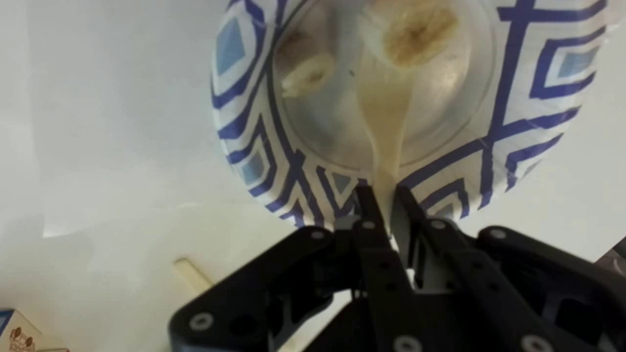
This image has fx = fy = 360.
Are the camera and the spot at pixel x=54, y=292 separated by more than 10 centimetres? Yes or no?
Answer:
yes
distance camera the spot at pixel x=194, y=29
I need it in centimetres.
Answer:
The distance between the lens and the spot at pixel x=194, y=29 is 14.2 centimetres.
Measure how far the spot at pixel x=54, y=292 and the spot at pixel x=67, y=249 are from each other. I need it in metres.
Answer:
The segment joining the spot at pixel x=54, y=292 and the spot at pixel x=67, y=249 has a length of 0.039 metres.
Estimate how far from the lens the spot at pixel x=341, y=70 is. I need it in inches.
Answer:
The estimated depth of the spot at pixel x=341, y=70 from the camera is 6.3 inches.
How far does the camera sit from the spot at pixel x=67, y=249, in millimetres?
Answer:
The spot at pixel x=67, y=249 has a depth from the camera of 197 millimetres.
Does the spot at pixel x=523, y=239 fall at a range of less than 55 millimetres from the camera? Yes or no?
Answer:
no
